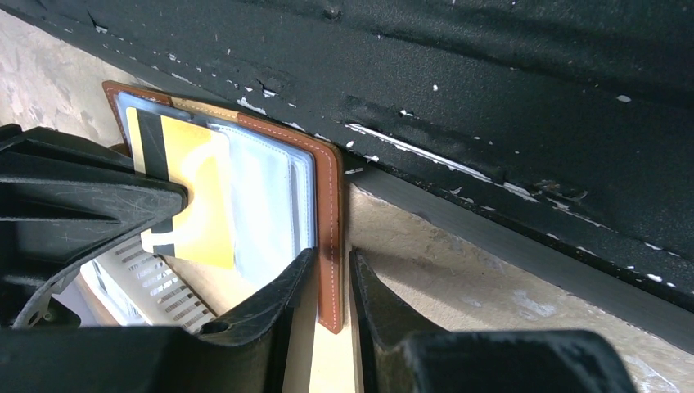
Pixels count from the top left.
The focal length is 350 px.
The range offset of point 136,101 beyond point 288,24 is 58 millimeters.
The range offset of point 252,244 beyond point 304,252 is 36 millimeters.
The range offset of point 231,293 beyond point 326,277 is 93 millimeters.
